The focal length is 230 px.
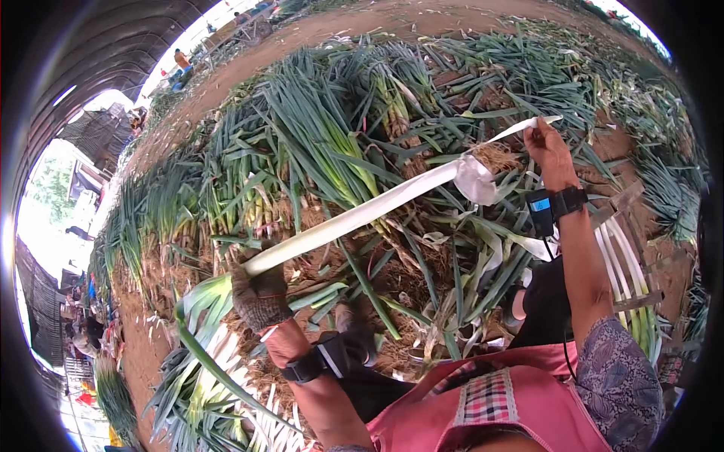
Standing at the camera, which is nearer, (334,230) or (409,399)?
(334,230)

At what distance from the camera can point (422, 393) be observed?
13.30 inches

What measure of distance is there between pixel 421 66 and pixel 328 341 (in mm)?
1427

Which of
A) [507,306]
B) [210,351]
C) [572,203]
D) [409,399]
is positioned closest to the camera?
[572,203]

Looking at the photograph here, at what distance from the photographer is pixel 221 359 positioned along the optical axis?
72.5 cm

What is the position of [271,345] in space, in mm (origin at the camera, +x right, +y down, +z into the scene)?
(-124, 146, 267)

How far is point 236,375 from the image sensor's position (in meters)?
0.73

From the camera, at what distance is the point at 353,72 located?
105.4 cm

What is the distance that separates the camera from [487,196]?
1.216 ft

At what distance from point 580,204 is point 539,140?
143mm

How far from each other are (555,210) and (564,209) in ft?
0.05

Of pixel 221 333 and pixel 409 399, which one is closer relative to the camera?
pixel 409 399

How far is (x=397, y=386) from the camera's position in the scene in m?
0.35

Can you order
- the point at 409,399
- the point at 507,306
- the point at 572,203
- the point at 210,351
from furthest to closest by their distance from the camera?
the point at 210,351
the point at 507,306
the point at 409,399
the point at 572,203

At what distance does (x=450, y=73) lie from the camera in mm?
1045

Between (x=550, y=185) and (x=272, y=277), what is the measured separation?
1.404 feet

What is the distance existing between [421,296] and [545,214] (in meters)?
0.50

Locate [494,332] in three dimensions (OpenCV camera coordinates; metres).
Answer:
(0.414, 0.308, 0.606)

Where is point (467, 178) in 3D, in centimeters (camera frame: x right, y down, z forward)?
(14.2, -7.8, 28.9)

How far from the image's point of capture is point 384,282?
2.518ft

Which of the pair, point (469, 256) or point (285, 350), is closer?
point (285, 350)

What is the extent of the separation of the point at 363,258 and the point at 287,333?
1.804ft

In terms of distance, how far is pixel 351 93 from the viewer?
1026 mm
